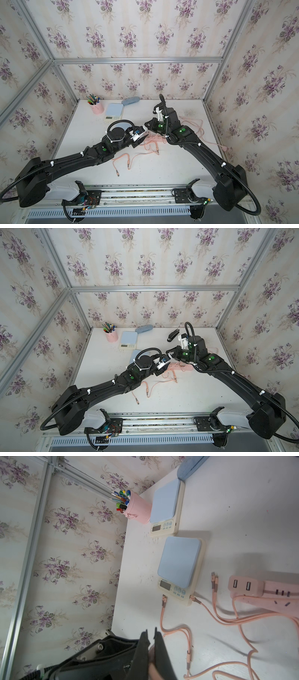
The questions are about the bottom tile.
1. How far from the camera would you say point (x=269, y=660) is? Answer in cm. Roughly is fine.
21 cm
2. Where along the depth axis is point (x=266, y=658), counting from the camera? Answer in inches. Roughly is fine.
9 in
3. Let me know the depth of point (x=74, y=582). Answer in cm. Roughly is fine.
64 cm
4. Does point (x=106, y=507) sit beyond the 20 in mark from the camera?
yes
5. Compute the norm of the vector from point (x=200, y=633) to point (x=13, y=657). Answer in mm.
706 mm
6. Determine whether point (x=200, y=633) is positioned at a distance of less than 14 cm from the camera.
no
